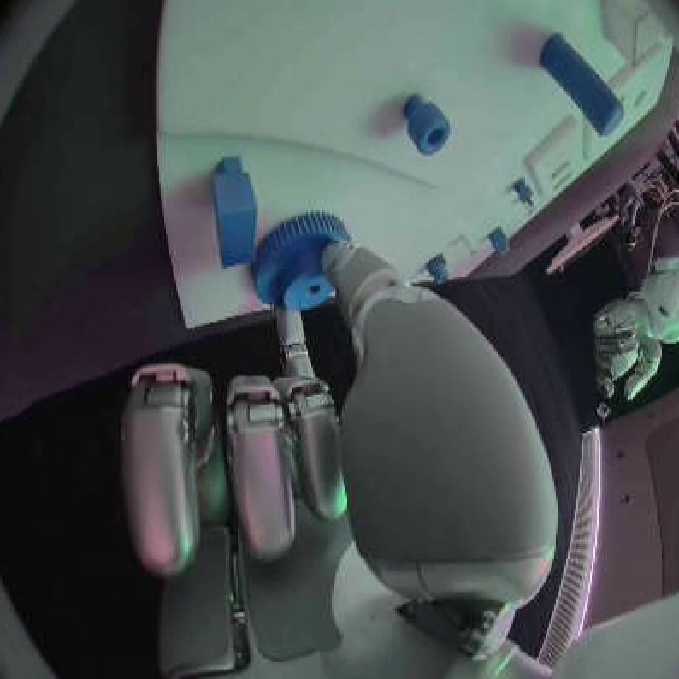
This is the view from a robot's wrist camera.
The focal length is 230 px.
How long does the blue rectangular block @ (235,209) measure from end to end?
Answer:
0.031 meters
Quick check: how far is the blue rectangular block @ (235,209) from the short blue bushing @ (428,123)?
Answer:
0.063 meters
Between the blue gear @ (298,257) and the short blue bushing @ (428,123), which is at greater depth?
Answer:
the blue gear
